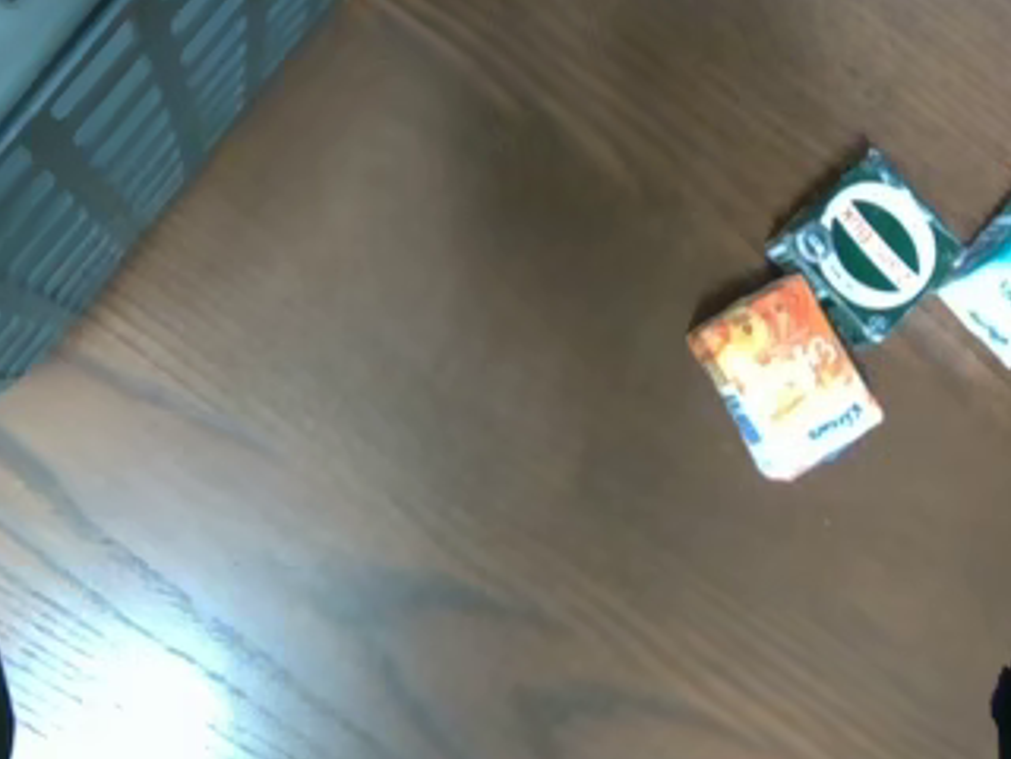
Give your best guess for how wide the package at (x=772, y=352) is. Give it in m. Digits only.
0.054
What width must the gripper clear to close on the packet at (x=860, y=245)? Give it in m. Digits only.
0.062
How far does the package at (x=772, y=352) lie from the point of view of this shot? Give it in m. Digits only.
0.428
